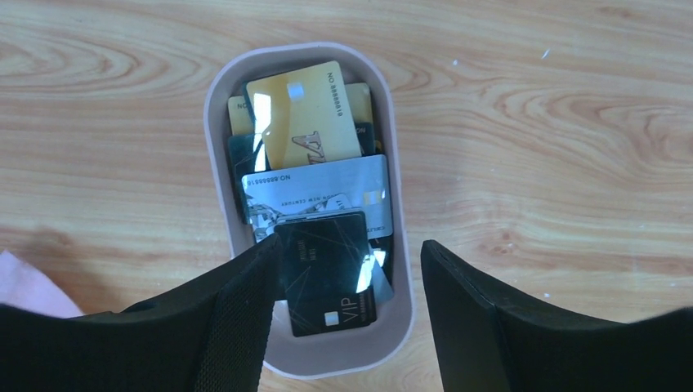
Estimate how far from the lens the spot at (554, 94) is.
0.244 m.

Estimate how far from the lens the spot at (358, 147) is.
0.211 m.

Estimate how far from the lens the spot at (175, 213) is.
0.232 m.

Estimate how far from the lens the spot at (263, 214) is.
0.212 m.

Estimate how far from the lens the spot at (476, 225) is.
0.252 m.

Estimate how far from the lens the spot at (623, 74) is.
0.247 m.

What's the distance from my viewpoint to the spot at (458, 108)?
0.240 m.

